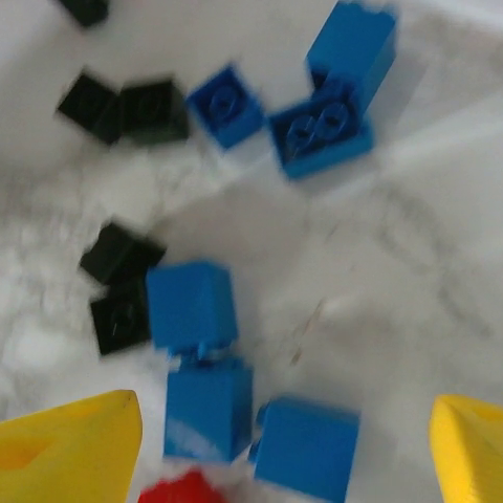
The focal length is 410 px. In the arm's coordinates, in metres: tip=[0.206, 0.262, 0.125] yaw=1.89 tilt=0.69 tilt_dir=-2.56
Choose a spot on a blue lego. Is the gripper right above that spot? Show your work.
Blue lego: pixel (305, 450)
Spot straight below the gripper: (335, 380)
Error right in the image ≈ -0.009 m
Error up in the image ≈ -0.025 m
Image right, in the arm's axes = (cos(yaw), sin(yaw)) = (cos(1.89), sin(1.89)) = (-0.314, 0.949)
Image up, in the arm's axes = (-sin(yaw), cos(yaw)) = (-0.949, -0.314)
Move = error right * image right + error up * image up = -0.009 * (-0.314, 0.949) + (-0.025) * (-0.949, -0.314) = (0.027, -0.001) m
Goal = tip + move = (0.206, 0.262) + (0.027, -0.001) = (0.233, 0.261) m
Length of the move = sqrt(0.027^2 + (-0.001)^2) = 0.027 m
Lined up (within 0.02 m)? 0.027 >= 0.02, so no
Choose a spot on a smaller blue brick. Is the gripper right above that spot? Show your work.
Smaller blue brick: pixel (227, 110)
Spot straight below the gripper: (335, 380)
Error right in the image ≈ -0.051 m
Error up in the image ≈ 0.137 m
Image right, in the arm's axes = (cos(yaw), sin(yaw)) = (cos(1.89), sin(1.89)) = (-0.314, 0.949)
Image up, in the arm's axes = (-sin(yaw), cos(yaw)) = (-0.949, -0.314)
Move = error right * image right + error up * image up = -0.051 * (-0.314, 0.949) + 0.137 * (-0.949, -0.314) = (-0.114, -0.091) m
Goal = tip + move = (0.206, 0.262) + (-0.114, -0.091) = (0.092, 0.171) m
Length of the move = sqrt((-0.114)^2 + (-0.091)^2) = 0.146 m
Lined up (within 0.02 m)? 0.146 >= 0.02, so no
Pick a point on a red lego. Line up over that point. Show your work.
Red lego: pixel (191, 487)
Spot straight below the gripper: (335, 380)
Error right in the image ≈ -0.064 m
Error up in the image ≈ -0.046 m
Image right, in the arm's axes = (cos(yaw), sin(yaw)) = (cos(1.89), sin(1.89)) = (-0.314, 0.949)
Image up, in the arm's axes = (-sin(yaw), cos(yaw)) = (-0.949, -0.314)
Move = error right * image right + error up * image up = -0.064 * (-0.314, 0.949) + (-0.046) * (-0.949, -0.314) = (0.064, -0.046) m
Goal = tip + move = (0.206, 0.262) + (0.064, -0.046) = (0.270, 0.216) m
Length of the move = sqrt(0.064^2 + (-0.046)^2) = 0.079 m
Lined up before moving (within 0.02 m)? 0.079 >= 0.02, so no
